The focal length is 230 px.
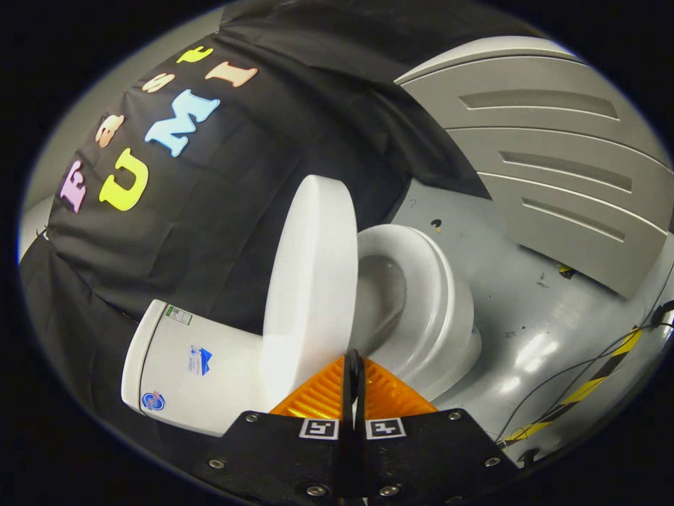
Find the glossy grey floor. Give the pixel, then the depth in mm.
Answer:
(533, 330), 401 mm

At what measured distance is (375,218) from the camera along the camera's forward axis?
1.32m

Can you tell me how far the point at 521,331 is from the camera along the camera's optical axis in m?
0.43

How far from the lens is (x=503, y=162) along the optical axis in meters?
0.28

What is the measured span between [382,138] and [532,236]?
3.166ft

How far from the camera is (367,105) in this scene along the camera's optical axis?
858 mm

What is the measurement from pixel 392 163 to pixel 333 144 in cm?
37.0

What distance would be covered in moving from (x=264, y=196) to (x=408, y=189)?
0.86m

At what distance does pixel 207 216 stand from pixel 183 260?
298mm

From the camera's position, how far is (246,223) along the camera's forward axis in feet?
3.53

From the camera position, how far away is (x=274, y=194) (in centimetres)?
107.7

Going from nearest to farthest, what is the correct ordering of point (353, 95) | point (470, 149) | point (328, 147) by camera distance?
point (470, 149) < point (353, 95) < point (328, 147)

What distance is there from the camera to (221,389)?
1.094 ft

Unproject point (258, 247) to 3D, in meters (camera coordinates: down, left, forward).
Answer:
(-0.033, 0.416, 1.139)

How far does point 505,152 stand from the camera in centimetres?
25.0

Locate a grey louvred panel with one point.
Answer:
[555, 161]

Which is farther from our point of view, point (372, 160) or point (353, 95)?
point (372, 160)

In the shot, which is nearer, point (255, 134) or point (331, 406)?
point (331, 406)

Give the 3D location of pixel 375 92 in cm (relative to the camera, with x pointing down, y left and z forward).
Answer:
(-81.3, -14.4, 73.4)

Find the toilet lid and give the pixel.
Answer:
[312, 280]

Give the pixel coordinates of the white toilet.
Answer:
(196, 365)
